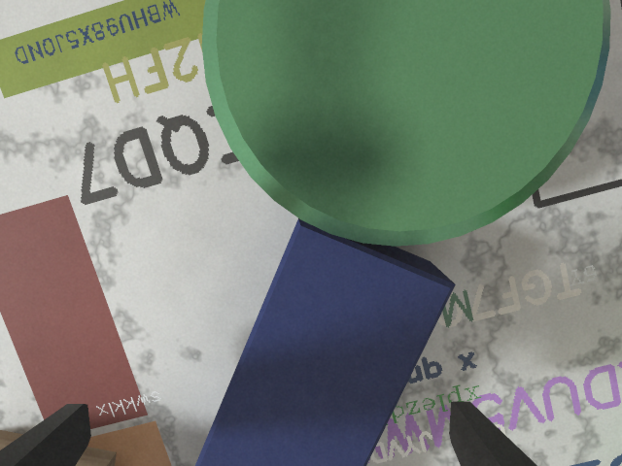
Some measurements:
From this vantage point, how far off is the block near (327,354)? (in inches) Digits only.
4.2
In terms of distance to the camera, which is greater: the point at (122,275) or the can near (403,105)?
point at (122,275)
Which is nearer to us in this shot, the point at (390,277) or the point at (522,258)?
point at (390,277)
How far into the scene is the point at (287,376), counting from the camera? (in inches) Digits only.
4.3
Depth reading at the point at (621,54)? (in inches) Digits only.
4.7
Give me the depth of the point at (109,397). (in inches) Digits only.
5.5
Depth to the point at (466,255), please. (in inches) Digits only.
5.1
